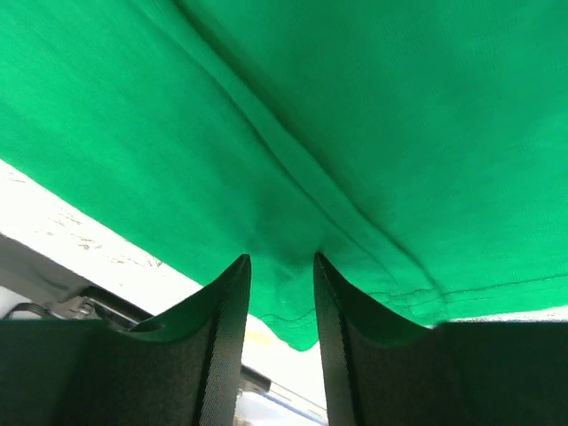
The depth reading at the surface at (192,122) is 11cm.
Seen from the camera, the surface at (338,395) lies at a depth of 7cm.
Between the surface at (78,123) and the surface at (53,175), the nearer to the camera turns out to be the surface at (78,123).
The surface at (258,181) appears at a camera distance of 12cm.
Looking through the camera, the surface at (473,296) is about 14cm away.
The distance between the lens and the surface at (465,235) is 12cm.
